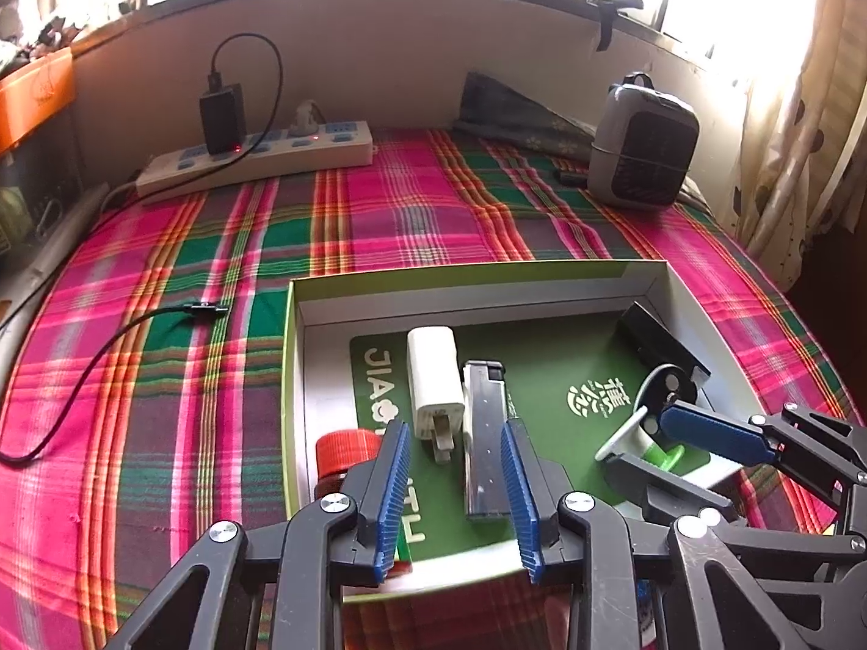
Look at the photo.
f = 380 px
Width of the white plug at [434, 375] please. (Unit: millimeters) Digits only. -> 20
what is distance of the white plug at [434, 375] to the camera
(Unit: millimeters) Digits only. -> 150
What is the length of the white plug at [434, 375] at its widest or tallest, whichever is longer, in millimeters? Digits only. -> 58
